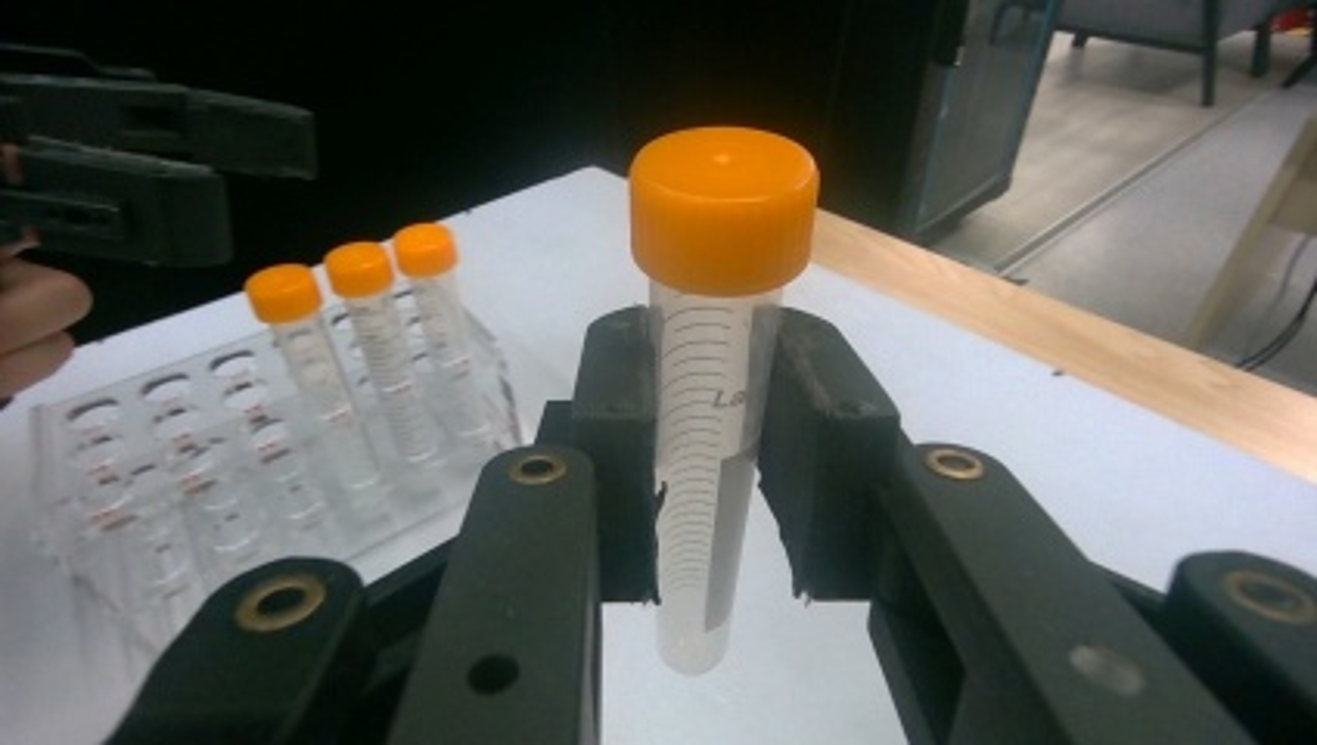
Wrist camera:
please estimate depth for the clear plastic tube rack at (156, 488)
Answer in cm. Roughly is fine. approximately 22 cm
